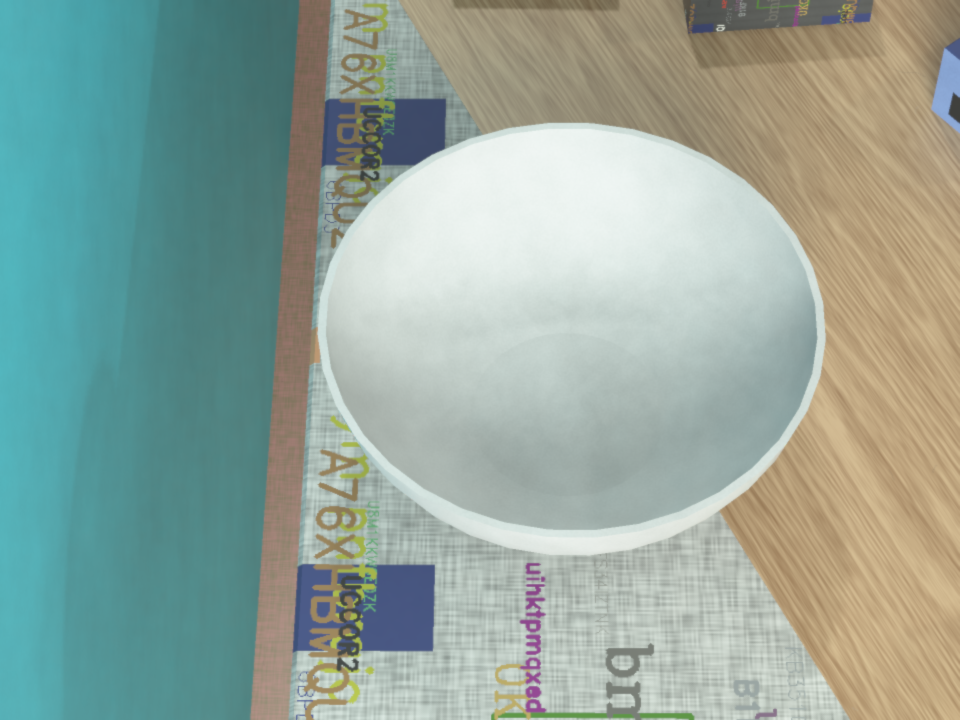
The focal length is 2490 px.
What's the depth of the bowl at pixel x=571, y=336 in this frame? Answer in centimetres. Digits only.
99.0

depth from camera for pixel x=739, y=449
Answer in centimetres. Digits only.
93.5

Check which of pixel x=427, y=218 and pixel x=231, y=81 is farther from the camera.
pixel x=231, y=81

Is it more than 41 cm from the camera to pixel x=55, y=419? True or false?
True.

